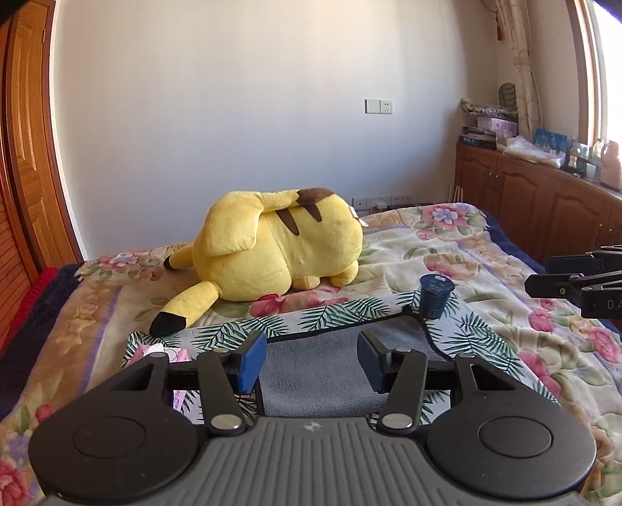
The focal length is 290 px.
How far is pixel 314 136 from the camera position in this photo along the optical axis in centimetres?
147.2

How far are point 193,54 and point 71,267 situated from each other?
1190mm

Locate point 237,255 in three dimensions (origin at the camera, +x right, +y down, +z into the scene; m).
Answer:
(-0.151, -0.028, 0.560)

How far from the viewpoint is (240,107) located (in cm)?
130.9

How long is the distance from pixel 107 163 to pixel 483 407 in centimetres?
180.8

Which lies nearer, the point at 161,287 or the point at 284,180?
the point at 161,287

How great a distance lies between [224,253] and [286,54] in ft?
4.20

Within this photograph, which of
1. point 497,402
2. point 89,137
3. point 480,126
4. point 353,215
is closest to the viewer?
point 497,402

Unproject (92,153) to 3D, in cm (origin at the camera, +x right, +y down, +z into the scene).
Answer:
(-125.5, -66.0, 118.6)

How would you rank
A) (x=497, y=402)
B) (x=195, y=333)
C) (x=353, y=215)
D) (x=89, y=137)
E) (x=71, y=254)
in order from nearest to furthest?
(x=497, y=402) < (x=195, y=333) < (x=353, y=215) < (x=89, y=137) < (x=71, y=254)

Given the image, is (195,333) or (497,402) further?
(195,333)

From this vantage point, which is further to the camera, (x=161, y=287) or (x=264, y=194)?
(x=161, y=287)

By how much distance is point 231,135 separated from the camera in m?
1.37

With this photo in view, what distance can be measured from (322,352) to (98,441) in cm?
42.2

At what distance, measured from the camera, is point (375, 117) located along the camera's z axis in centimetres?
147.7

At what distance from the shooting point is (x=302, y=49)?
47.58 inches

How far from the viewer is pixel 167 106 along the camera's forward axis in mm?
1203

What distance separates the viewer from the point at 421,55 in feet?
4.30

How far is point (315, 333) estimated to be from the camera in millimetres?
497

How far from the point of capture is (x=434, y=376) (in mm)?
90

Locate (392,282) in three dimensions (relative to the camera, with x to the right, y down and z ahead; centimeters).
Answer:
(18.4, 3.1, 65.9)

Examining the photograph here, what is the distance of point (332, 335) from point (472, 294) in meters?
0.36

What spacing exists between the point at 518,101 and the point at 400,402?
198.1 cm
